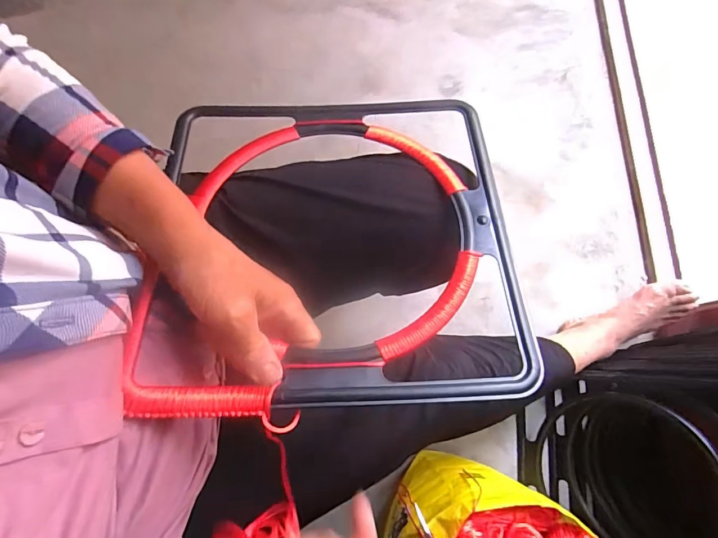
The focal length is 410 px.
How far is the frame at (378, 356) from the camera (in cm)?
37.4
